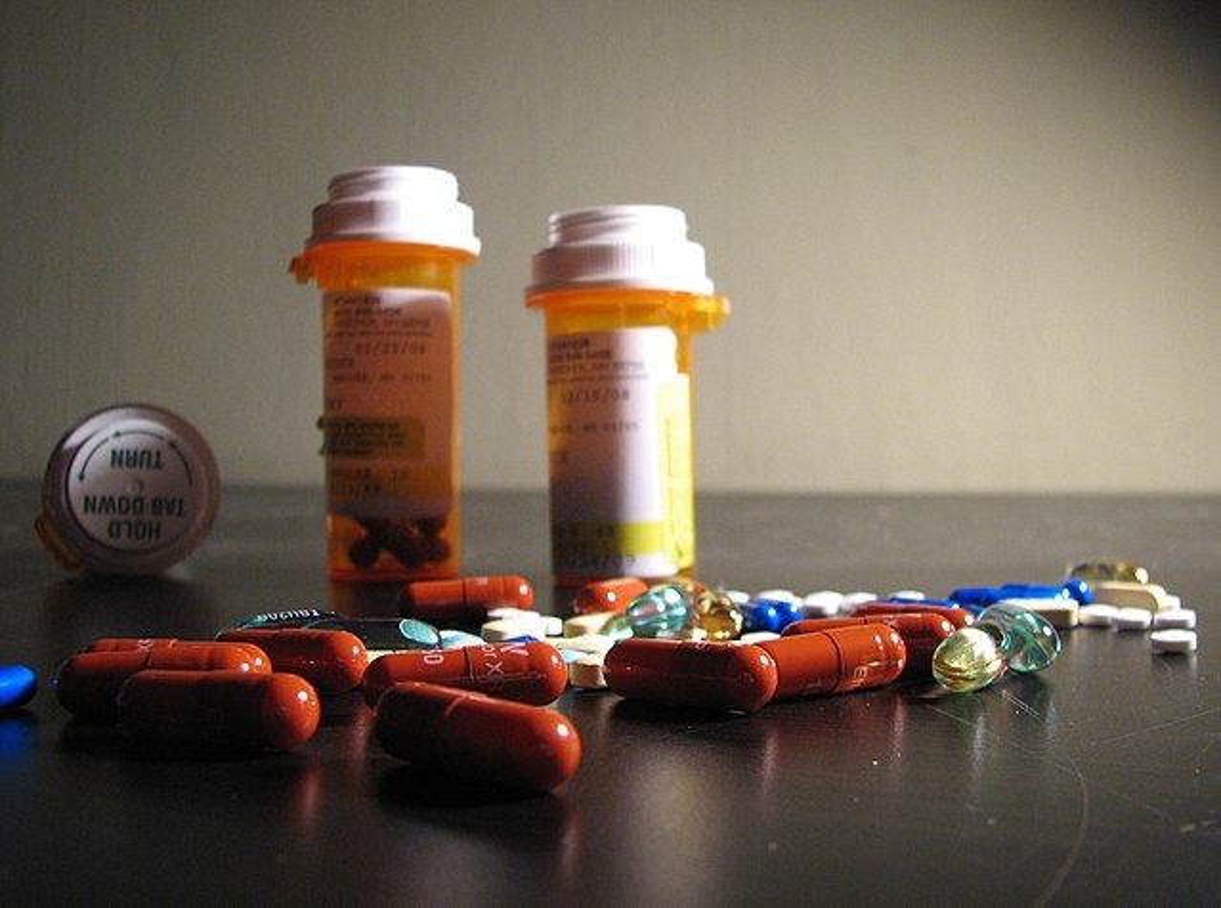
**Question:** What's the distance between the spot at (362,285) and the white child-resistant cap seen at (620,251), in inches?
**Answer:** 2.0 inches

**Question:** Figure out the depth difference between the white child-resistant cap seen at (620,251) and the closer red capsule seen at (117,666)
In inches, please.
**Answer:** 4.8 inches

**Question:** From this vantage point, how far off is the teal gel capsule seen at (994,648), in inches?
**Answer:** 9.9 inches

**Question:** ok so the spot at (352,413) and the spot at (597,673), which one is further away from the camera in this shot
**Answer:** the spot at (352,413)

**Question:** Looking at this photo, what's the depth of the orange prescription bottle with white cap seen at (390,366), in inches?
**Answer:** 14.3 inches

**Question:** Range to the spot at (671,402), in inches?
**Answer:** 14.0 inches

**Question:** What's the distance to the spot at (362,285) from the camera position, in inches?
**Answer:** 14.6 inches

